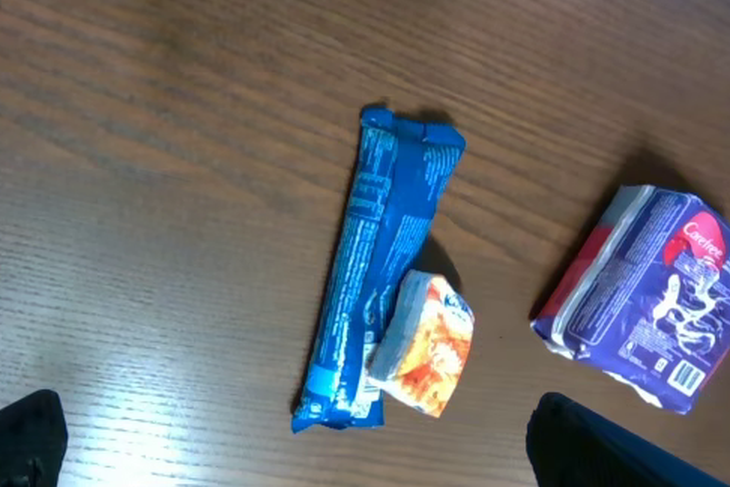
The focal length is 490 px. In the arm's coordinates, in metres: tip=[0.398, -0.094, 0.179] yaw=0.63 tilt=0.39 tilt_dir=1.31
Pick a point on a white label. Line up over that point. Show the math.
White label: at (681, 370)
Where the gripper would land: (187, 239)
Error right in the image ≈ 0.319 m
Error up in the image ≈ -0.094 m
Image right, in the arm's axes = (cos(yaw), sin(yaw)) = (cos(0.63), sin(0.63)) = (0.808, 0.589)
Image up, in the arm's axes = (-sin(yaw), cos(yaw)) = (-0.589, 0.808)
Move = error right × image right + error up × image up = 0.319 × (0.808, 0.589) + (-0.094) × (-0.589, 0.808) = (0.313, 0.112) m
New position = tip + move = (0.398, -0.094) + (0.313, 0.112) = (0.711, 0.018) m
Length of the move = √(0.313² + 0.112²) = 0.332 m
Lined up before the move (within 0.02 m)? 0.332 ≥ 0.02, so no
